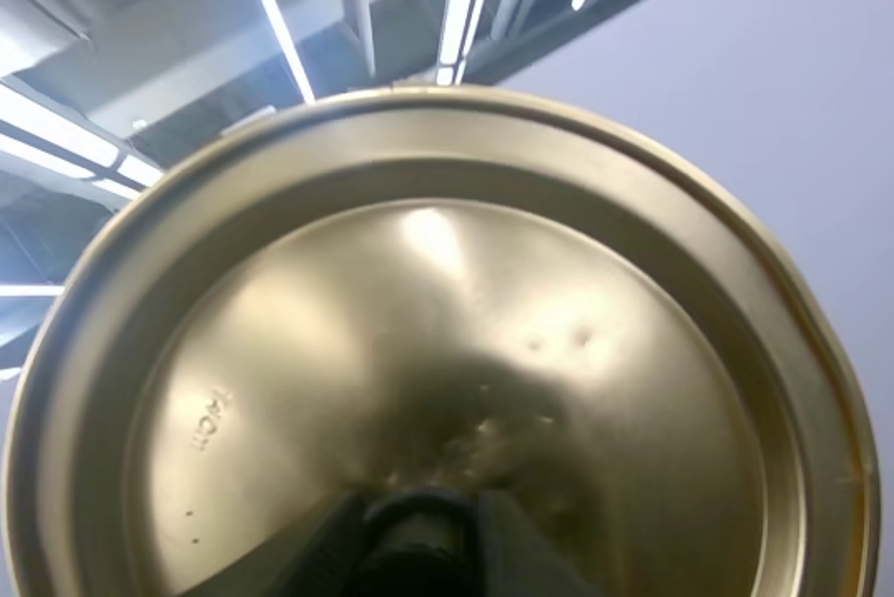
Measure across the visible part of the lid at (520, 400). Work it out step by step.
Real size ≈ 18.4 cm
Edge pixels: (41, 339), (873, 445)
Size in the image = √((873 - 41)² + (445 - 339)²) = 839 px
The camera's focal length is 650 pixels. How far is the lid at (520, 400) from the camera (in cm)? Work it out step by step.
Depth = focal length × real size / size in the image = 650 × 18.4 / 839 = 14.3 cm
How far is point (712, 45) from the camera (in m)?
0.572
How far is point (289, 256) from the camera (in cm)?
14.9
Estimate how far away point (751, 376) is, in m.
0.145
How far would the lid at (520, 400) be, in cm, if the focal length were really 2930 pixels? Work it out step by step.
Depth = focal length × real size / size in the image = 2930 × 18.4 / 839 = 64.3 cm
